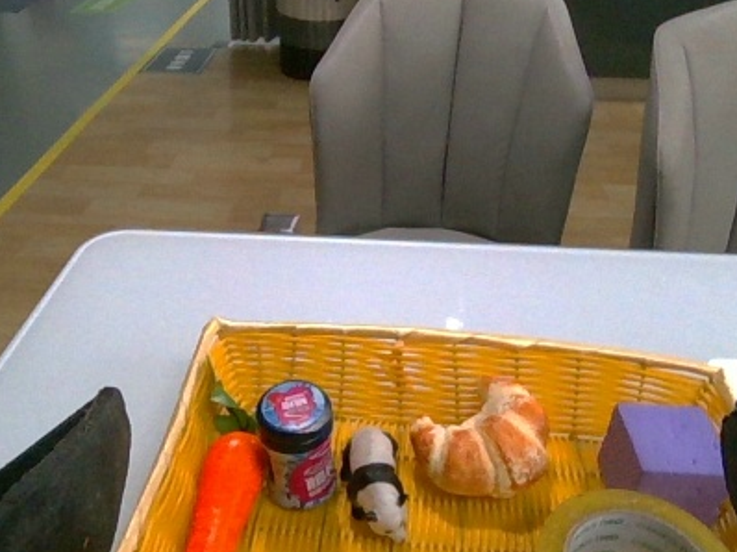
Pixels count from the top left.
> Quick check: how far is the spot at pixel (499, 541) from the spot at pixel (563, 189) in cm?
Around 65.6 centimeters
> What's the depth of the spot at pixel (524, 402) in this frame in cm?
Around 51.1 centimeters
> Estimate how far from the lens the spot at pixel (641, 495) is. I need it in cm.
Around 44.9 centimeters
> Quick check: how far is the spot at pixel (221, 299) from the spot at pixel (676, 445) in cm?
Around 43.8 centimeters
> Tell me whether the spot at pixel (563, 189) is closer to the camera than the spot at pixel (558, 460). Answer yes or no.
No
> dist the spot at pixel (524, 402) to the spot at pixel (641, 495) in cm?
Around 9.6 centimeters
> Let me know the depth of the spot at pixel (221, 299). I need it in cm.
Around 73.3 centimeters
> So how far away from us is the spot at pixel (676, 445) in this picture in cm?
Around 47.1 centimeters
